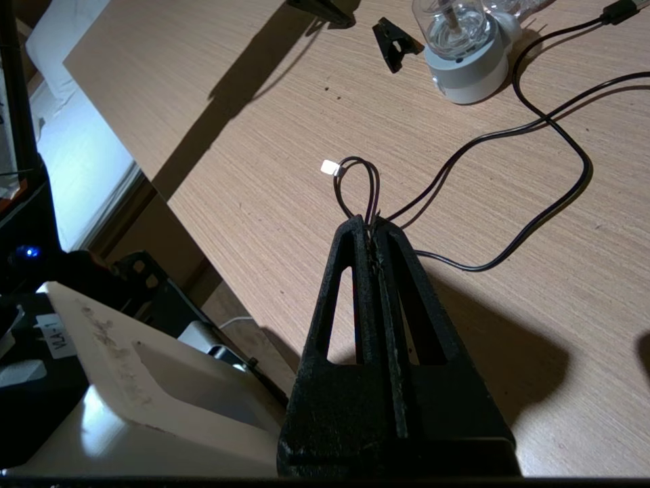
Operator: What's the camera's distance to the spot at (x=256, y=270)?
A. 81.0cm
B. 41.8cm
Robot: B
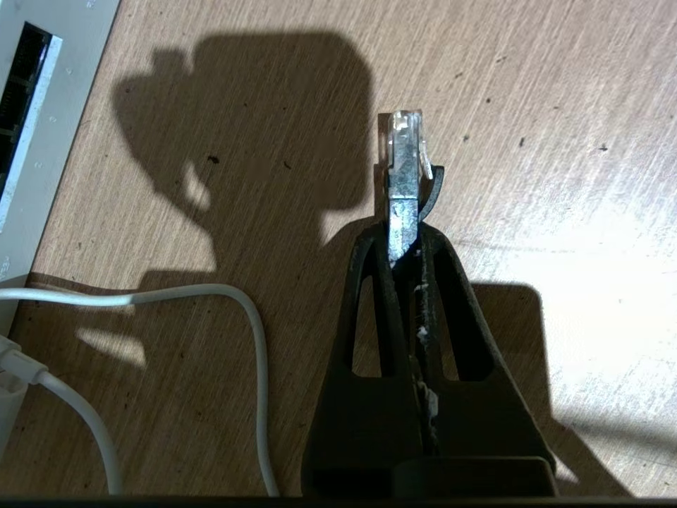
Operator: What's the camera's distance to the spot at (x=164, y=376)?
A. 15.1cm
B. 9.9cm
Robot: A
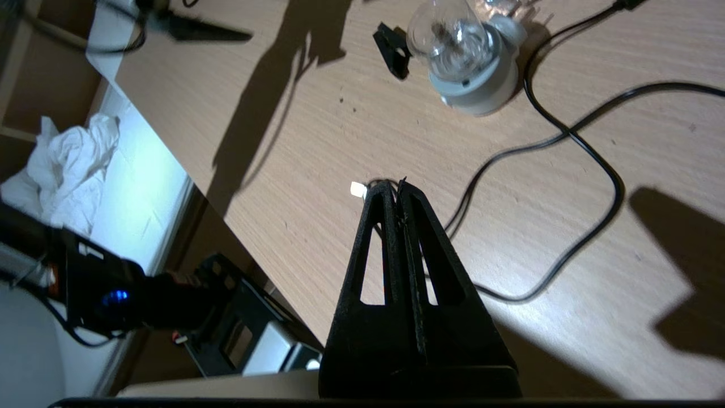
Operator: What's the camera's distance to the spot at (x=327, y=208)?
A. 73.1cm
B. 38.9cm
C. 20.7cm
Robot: B
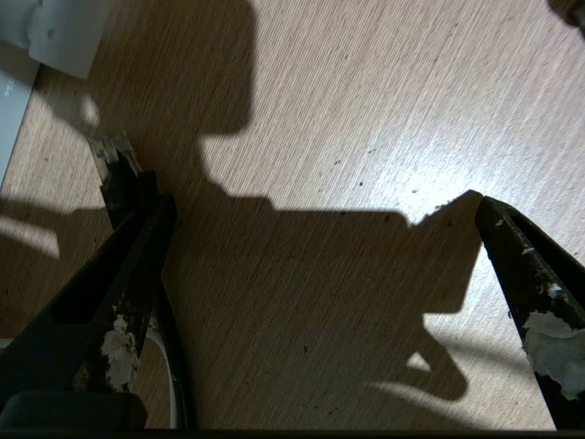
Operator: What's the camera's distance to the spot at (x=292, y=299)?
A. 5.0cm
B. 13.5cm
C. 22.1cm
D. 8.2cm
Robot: B
